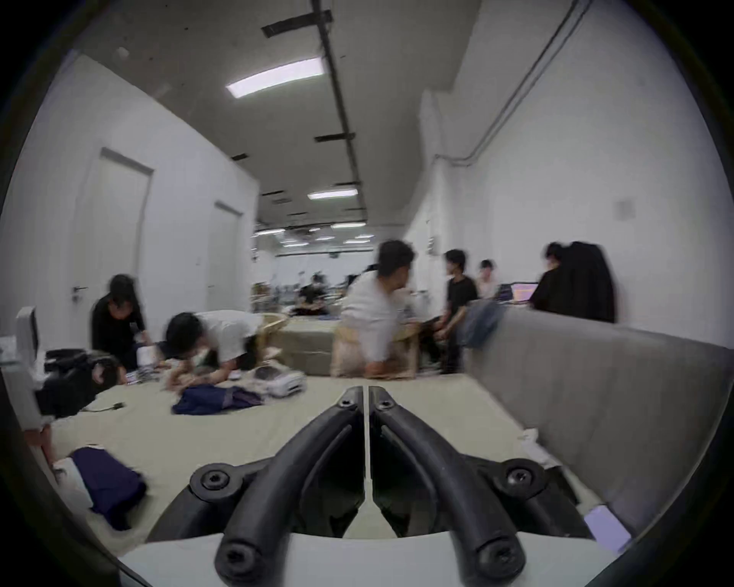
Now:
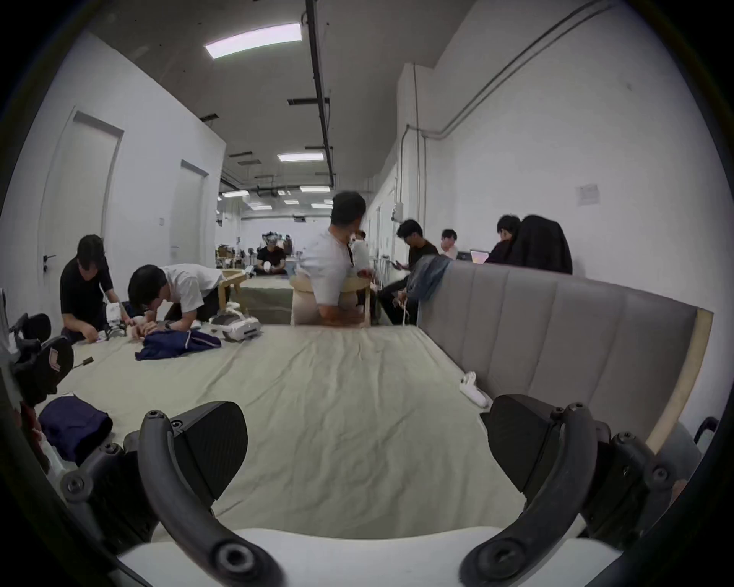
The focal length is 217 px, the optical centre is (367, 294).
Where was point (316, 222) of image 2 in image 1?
[350, 258]
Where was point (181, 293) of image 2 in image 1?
[219, 342]
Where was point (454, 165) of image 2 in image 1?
[485, 192]
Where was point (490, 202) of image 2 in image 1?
[527, 228]
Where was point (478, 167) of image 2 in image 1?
[510, 193]
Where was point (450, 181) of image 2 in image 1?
[483, 209]
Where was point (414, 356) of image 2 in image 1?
[470, 411]
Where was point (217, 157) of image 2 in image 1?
[250, 196]
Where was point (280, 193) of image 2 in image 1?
[313, 230]
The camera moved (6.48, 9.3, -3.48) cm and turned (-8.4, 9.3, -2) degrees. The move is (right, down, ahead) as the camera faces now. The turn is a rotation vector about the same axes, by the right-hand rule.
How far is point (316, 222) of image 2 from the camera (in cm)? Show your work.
Match in image 1: (350, 258)
Lens distortion: small
Without the rotation = (350, 258) rotated by (8.4, -9.3, 2) degrees = (314, 221)
Shift in x = 314 - 316 = -2 px, too small to triangulate
Depth by eye ≈ 682.2 cm
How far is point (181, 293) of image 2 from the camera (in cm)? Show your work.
Match in image 1: (219, 342)
Lens distortion: too large to triangulate
Depth by eye ≈ 93.5 cm
